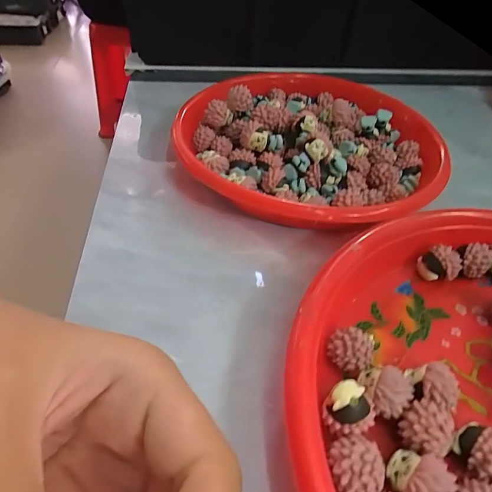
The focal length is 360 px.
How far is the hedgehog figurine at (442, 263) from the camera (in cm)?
20.0
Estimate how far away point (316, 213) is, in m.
0.243
